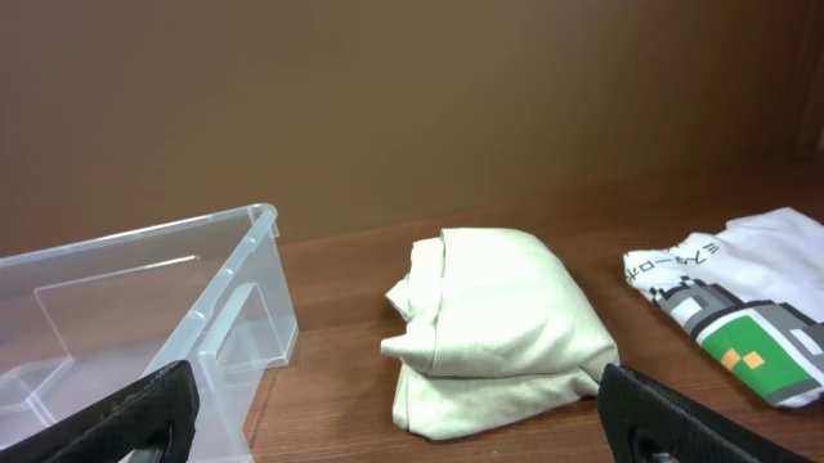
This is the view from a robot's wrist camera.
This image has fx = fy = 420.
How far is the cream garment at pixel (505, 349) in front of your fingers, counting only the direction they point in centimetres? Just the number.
14.4
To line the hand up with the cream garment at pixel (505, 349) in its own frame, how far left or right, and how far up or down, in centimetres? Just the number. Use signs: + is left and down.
-6.2, 11.3
